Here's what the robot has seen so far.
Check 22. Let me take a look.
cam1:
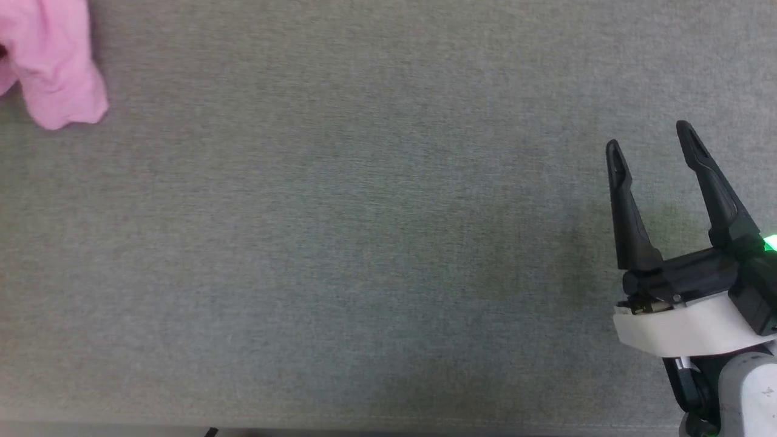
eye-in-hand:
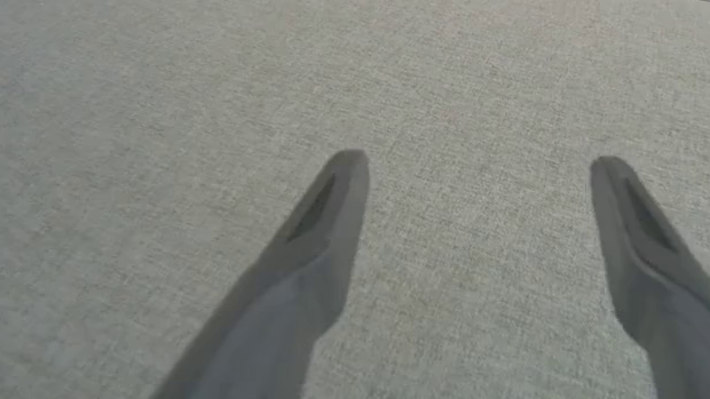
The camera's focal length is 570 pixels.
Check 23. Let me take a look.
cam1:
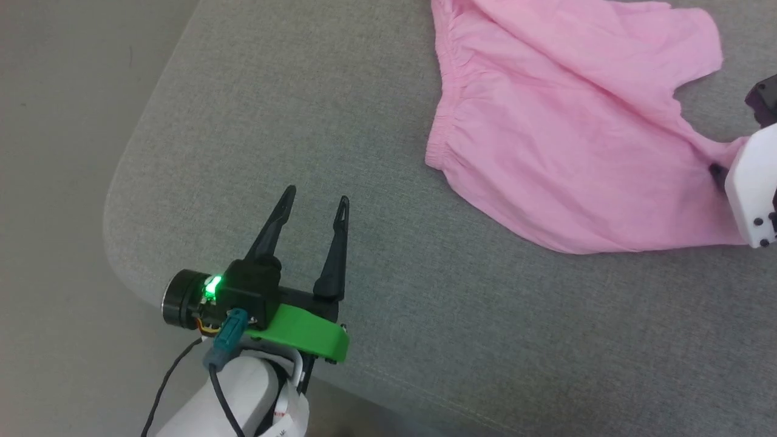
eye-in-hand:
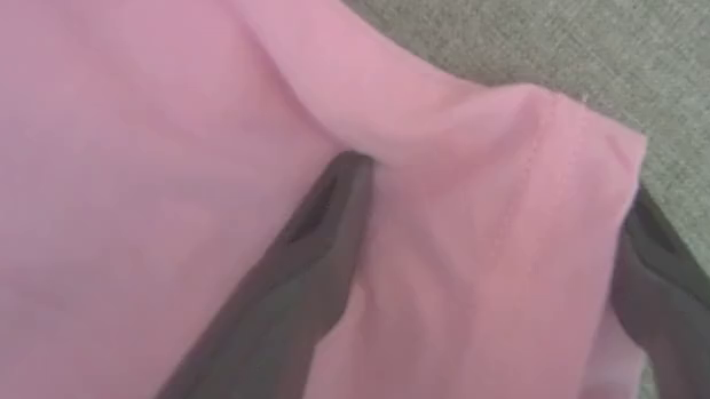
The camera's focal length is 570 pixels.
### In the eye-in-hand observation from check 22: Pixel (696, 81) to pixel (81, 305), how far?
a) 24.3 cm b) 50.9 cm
a

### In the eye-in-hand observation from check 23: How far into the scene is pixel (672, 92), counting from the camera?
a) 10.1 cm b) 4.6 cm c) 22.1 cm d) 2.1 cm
a

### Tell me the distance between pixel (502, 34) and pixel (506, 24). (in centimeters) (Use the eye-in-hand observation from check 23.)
0.2 cm

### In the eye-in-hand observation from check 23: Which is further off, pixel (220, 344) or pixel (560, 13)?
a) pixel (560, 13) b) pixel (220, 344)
a

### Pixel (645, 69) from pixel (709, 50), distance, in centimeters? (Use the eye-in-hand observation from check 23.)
1.5 cm

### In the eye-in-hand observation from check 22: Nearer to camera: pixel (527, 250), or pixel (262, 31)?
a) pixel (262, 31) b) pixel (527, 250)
b

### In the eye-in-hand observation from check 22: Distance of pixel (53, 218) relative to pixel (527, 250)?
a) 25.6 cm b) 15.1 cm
b

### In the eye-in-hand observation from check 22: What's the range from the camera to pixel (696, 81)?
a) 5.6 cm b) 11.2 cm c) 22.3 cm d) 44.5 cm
c

